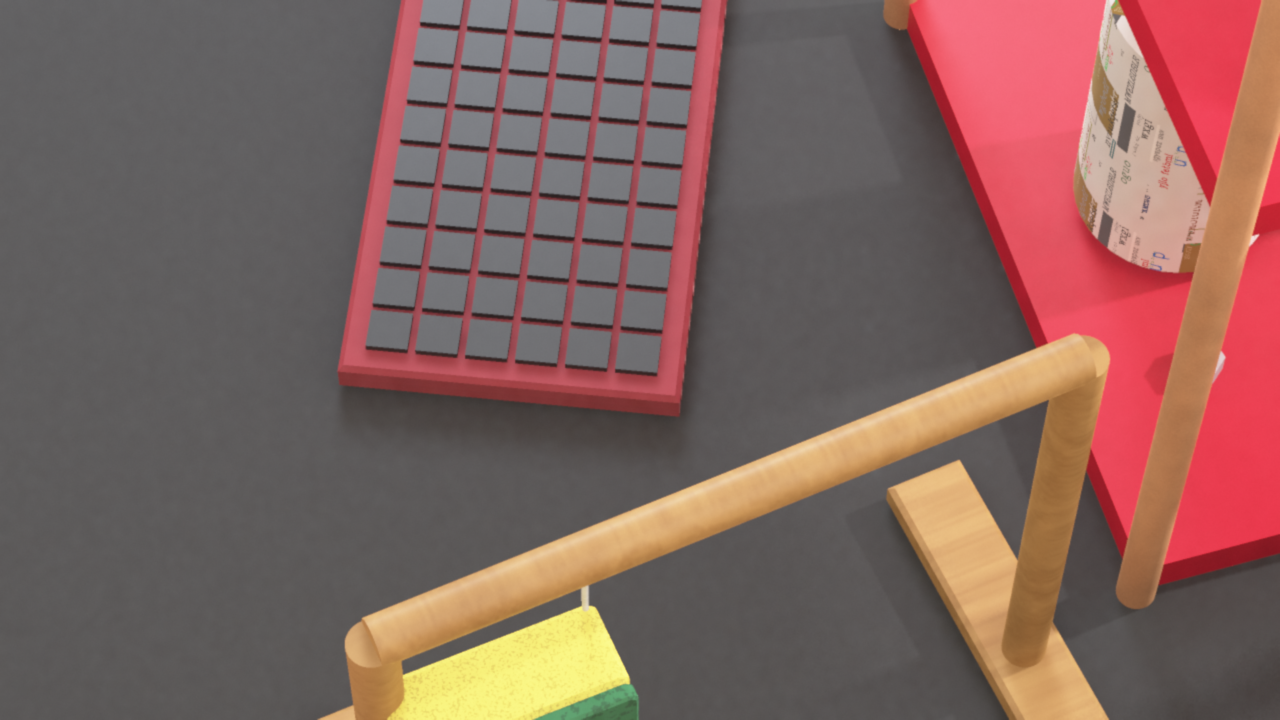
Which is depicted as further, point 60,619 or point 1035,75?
point 1035,75

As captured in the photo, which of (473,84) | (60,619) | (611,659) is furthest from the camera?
(473,84)

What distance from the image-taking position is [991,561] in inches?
53.38

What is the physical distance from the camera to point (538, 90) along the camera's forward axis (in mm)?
1457

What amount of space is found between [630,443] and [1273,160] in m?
0.327

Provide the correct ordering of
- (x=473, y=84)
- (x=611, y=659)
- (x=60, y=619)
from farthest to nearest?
(x=473, y=84) > (x=60, y=619) > (x=611, y=659)

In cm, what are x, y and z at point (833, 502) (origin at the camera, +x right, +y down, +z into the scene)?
(7.2, 5.3, 138.2)

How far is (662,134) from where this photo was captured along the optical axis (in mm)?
1447

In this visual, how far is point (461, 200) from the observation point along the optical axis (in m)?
1.430

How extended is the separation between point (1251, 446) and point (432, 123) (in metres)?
0.341

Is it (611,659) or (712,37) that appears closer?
(611,659)

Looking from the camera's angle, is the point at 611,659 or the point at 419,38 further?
the point at 419,38

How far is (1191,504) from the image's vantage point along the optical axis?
1.363 metres

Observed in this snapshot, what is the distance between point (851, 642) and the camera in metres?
1.352

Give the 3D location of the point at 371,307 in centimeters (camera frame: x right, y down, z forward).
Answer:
(-10.2, -2.0, 140.9)

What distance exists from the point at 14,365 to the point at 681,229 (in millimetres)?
261

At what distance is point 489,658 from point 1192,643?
0.324 m

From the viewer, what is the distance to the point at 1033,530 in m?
1.250

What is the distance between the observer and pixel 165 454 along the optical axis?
4.565 feet

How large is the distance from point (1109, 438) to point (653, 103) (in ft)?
0.746

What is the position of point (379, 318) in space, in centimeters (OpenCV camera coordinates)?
(-9.9, -1.6, 140.3)

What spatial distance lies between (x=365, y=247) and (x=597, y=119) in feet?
0.352

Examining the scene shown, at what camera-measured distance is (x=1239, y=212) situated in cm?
113.1
